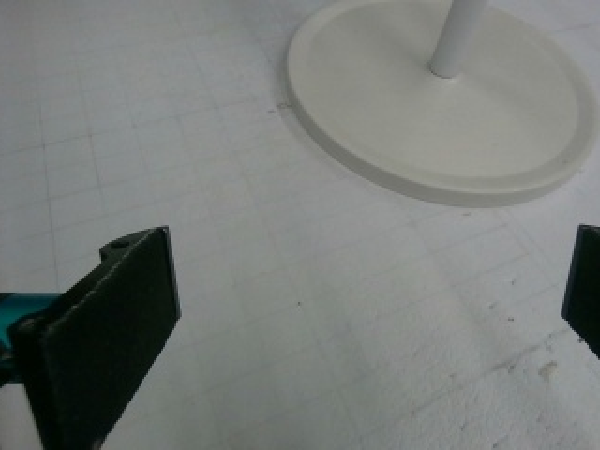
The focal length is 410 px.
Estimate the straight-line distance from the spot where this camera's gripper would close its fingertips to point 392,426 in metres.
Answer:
0.084

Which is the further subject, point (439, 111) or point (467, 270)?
point (439, 111)

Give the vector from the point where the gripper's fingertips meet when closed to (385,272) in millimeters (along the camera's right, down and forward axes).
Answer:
(25, 14, 79)

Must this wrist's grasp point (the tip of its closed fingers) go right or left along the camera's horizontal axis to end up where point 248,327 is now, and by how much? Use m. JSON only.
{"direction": "left", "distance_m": 0.037}

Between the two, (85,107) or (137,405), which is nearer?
(137,405)

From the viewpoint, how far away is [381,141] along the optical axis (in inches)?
8.80

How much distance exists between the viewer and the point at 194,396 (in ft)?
0.515

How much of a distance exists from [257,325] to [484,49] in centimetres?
24.7

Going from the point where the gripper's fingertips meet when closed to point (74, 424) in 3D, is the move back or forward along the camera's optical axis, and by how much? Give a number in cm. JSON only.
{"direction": "back", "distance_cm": 5.1}

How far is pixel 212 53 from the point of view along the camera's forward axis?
28.1cm

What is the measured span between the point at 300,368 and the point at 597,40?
35.9 centimetres

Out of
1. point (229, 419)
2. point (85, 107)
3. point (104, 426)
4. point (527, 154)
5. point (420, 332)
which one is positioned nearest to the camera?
point (104, 426)

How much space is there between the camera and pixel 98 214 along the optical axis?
202 mm

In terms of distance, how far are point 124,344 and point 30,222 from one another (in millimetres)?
160

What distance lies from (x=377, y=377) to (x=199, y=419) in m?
0.071

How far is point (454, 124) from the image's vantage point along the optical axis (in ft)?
0.766

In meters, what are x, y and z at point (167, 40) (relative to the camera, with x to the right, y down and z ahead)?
(-0.091, -0.128, 0.287)

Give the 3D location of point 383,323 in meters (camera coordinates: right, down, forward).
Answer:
(0.037, 0.043, 0.177)

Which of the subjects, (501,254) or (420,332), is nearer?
(420,332)

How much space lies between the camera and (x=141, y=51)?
0.278 metres

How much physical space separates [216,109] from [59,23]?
0.467 ft

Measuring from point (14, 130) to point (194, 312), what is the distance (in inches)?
6.04

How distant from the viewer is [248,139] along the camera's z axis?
23.6 cm

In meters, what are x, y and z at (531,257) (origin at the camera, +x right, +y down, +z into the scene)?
(0.118, 0.017, 0.200)

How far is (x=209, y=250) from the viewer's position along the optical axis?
0.194 m

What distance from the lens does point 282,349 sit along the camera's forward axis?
0.555 feet

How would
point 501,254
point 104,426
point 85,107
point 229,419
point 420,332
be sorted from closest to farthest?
point 104,426
point 229,419
point 420,332
point 501,254
point 85,107
